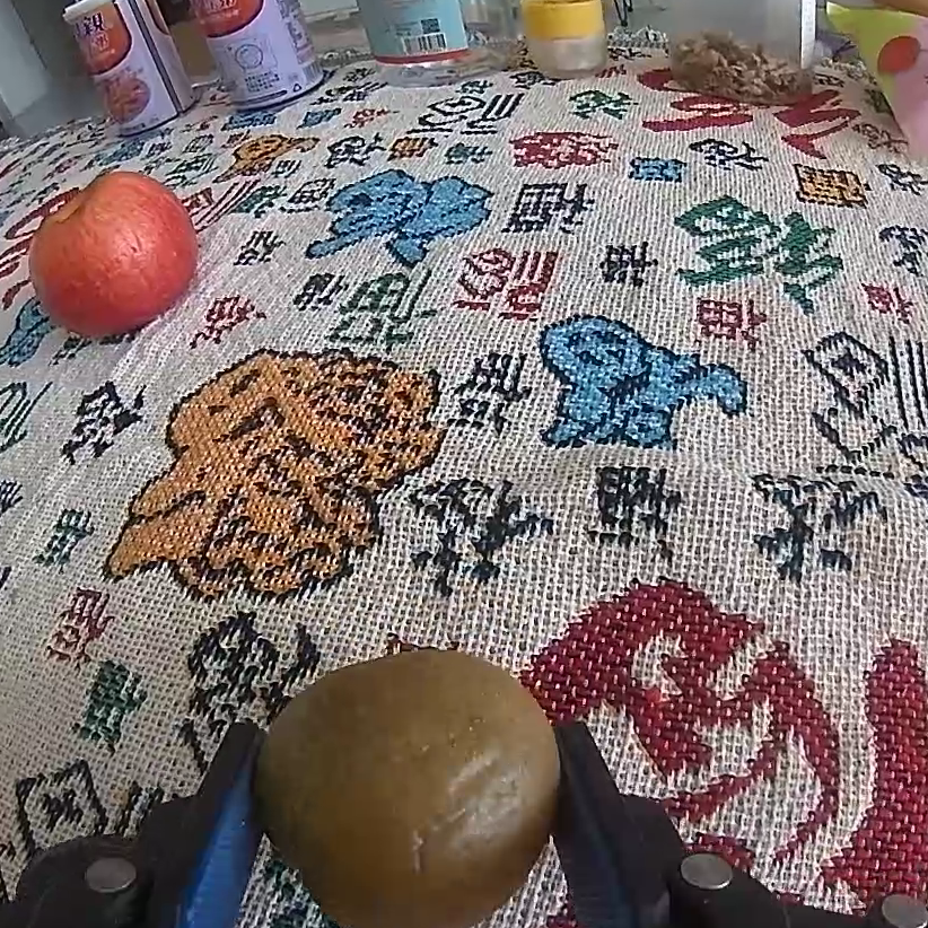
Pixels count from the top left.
Which would a vertical shutter slit moving right-to-left across the frame expose last, the plastic jar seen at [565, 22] or the dark brown round fruit seen at [408, 776]?
the dark brown round fruit

If this shot were displayed mirrored, like a selfie preview, is the plastic jar on the left or right of the dark brown round fruit seen at [408, 776]?
left

